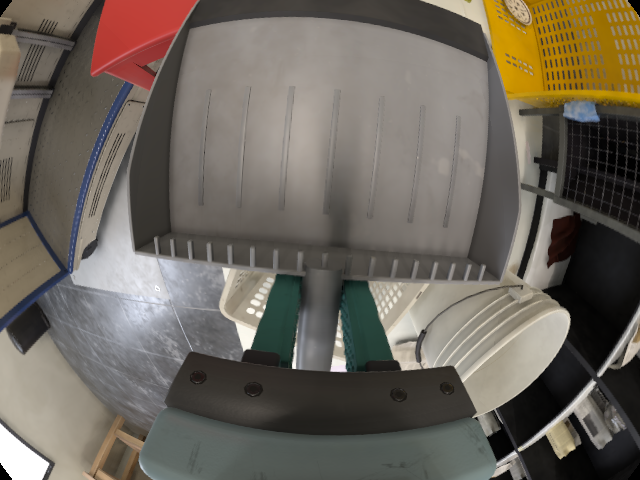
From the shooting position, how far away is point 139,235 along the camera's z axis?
12.1 centimetres

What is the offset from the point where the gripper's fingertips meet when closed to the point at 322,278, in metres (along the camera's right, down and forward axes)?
(0.000, 0.004, -0.051)

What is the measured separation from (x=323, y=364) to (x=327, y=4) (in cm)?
24.6

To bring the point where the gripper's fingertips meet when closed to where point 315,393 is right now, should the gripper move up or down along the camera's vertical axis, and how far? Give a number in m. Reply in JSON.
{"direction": "down", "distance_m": 0.023}

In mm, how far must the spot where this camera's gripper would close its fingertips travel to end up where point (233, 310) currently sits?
368

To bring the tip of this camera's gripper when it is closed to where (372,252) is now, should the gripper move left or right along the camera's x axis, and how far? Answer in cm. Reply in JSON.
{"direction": "right", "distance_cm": 3.5}

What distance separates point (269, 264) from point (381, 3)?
0.20m

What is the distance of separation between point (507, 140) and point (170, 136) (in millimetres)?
241

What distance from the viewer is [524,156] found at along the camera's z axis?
18.80 inches

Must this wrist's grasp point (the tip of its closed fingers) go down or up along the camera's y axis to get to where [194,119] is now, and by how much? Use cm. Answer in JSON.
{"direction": "up", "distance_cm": 10.0}

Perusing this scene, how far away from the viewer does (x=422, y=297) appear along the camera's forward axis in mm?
477

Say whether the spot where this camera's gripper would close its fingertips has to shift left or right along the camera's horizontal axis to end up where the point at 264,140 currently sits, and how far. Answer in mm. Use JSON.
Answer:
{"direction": "left", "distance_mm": 37}

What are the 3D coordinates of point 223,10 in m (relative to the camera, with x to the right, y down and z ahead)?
(-0.073, -0.174, 0.106)

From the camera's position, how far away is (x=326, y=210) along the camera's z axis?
15.5cm

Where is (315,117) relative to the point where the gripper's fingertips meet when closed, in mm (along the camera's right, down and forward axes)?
(-4, -94, -30)

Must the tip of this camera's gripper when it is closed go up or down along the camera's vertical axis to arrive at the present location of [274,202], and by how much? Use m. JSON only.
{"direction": "up", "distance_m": 0.040}

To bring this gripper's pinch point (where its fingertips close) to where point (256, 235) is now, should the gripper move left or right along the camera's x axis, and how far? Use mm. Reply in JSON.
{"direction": "left", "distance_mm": 45}

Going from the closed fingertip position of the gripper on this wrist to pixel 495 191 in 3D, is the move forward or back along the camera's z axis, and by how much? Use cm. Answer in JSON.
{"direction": "back", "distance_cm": 3.4}

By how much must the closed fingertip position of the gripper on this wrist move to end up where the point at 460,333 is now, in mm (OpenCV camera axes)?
(232, 140, 153)

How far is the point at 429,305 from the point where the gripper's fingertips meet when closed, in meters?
0.37
